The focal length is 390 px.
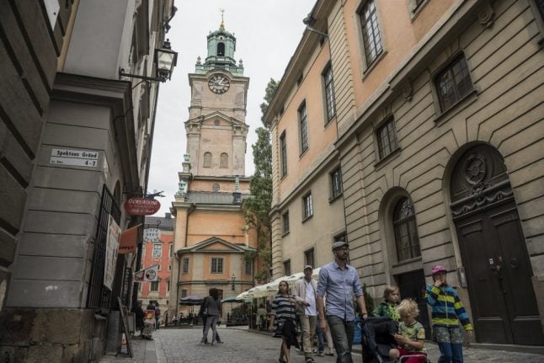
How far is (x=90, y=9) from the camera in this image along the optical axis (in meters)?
8.22

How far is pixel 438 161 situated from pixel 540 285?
389cm

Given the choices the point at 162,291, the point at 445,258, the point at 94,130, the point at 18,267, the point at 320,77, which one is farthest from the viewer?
the point at 162,291

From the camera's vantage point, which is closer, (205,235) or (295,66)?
(295,66)

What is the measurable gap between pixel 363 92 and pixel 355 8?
12.2 ft

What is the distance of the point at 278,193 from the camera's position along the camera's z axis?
24.4 metres

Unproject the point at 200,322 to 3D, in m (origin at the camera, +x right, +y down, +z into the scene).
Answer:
(-7.15, 14.14, 39.03)

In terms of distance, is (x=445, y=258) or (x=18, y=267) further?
(x=445, y=258)

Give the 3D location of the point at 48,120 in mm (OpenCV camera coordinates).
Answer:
(-4180, -1149, 7258)

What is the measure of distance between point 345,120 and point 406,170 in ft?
14.8

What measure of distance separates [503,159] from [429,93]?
3.09 metres

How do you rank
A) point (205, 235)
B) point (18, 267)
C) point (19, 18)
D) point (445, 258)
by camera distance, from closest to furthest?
point (19, 18) → point (18, 267) → point (445, 258) → point (205, 235)

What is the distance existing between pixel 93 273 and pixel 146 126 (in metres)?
12.5

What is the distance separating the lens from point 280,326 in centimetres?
768

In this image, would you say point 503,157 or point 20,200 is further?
point 503,157

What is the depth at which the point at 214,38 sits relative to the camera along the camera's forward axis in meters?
65.3

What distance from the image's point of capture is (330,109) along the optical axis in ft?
58.5

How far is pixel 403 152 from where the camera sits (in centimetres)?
1140

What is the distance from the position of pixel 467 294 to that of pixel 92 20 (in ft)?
33.1

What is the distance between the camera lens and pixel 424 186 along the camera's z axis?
1041cm

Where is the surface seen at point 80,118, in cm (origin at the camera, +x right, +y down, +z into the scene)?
(-369, -122, 747)

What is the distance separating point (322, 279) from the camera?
5727mm

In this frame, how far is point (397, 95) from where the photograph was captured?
11859 mm
